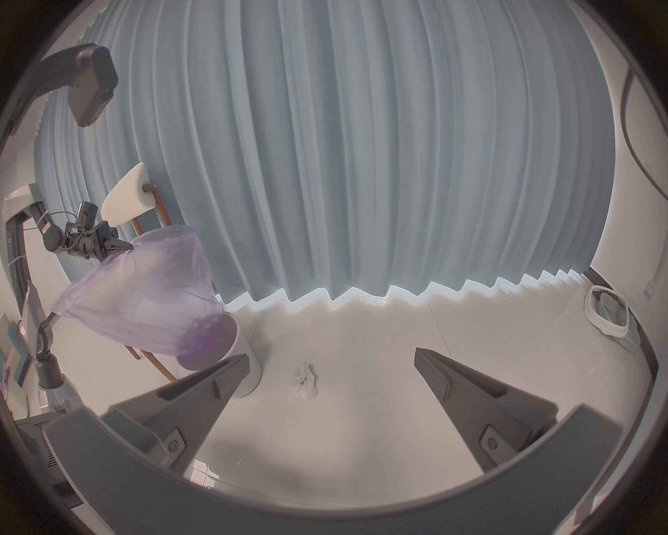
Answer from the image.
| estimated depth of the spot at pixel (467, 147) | 18.1 in |
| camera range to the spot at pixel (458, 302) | 29.8 in |
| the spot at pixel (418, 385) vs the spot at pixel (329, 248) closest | The spot at pixel (418, 385) |
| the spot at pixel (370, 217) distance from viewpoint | 24.8 in |
